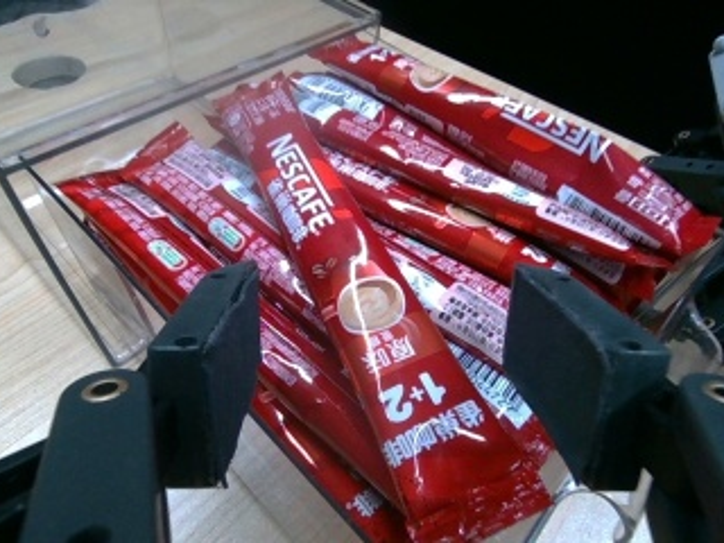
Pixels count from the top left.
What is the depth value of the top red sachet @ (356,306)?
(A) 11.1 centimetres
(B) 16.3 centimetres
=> (A)
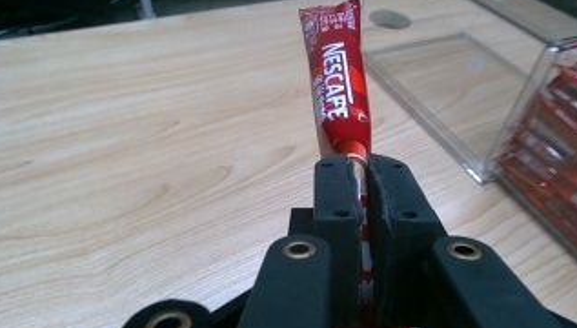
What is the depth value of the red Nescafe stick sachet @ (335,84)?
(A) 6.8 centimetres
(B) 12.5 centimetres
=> (B)
